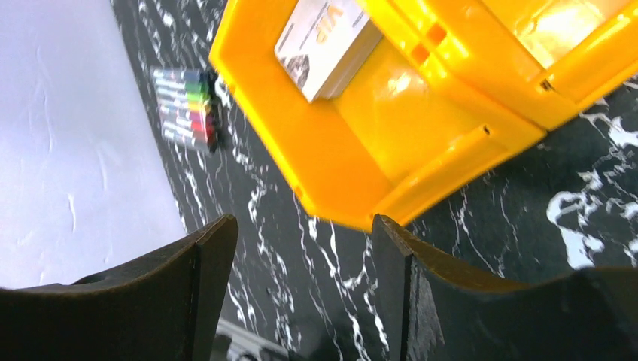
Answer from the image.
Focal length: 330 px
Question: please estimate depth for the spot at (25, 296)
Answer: 4.2 cm

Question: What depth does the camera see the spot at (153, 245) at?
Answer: 60.2 cm

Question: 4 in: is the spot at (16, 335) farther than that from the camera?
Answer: No

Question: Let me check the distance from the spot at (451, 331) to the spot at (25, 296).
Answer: 7.0 cm

